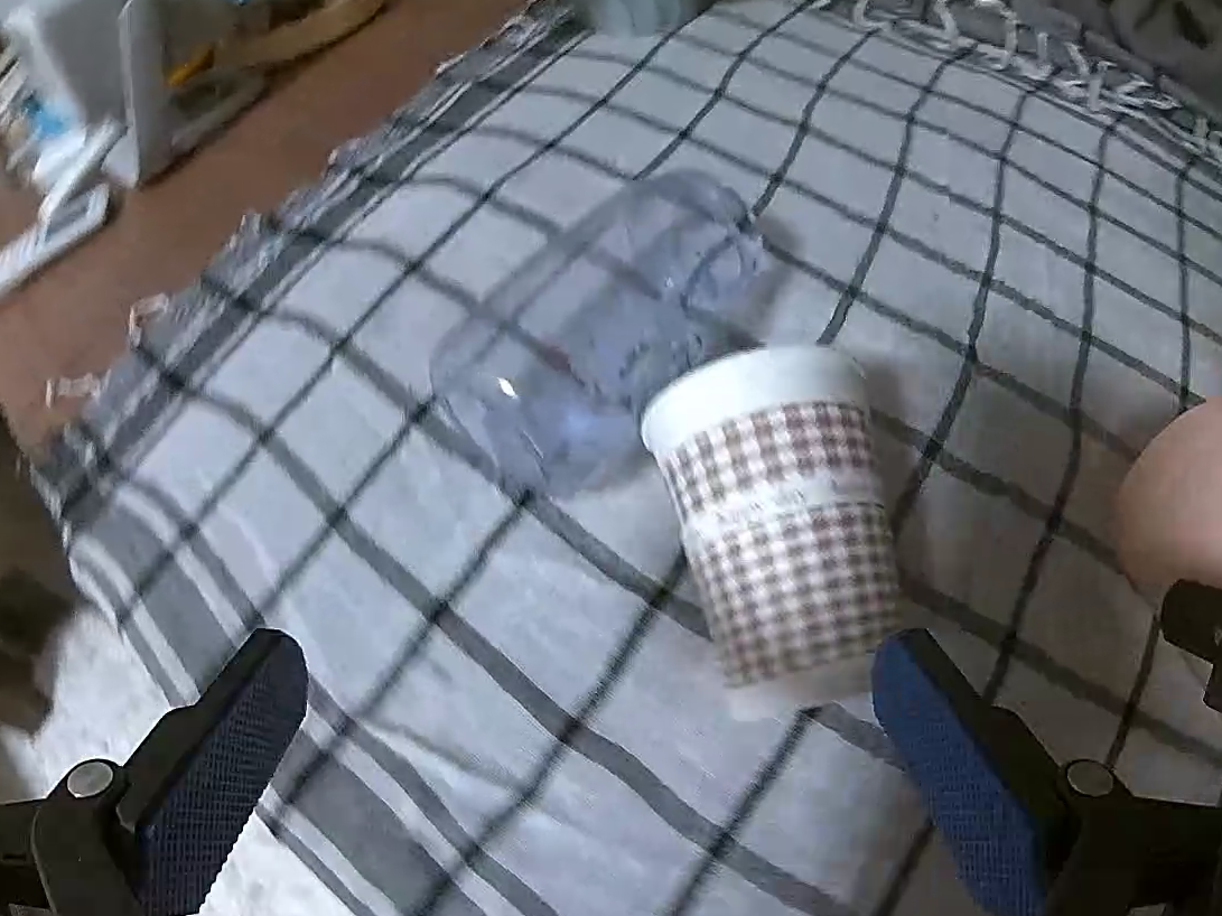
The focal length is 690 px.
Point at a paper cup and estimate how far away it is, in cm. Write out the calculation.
Pixel: (762, 439)
Opposite edges: (685, 551), (882, 502)
Apparent size = √((882 - 685)² + (551 - 502)²) = 203 px
Physical size ≈ 5.6 cm
Distance from the camera = focal length · physical size / apparent size = 690 · 5.6 / 203 = 19.0 cm
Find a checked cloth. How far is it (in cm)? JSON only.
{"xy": [718, 914], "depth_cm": 16.5}
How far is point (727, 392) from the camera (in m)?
0.183
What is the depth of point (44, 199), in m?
0.472
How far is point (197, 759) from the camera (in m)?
0.071
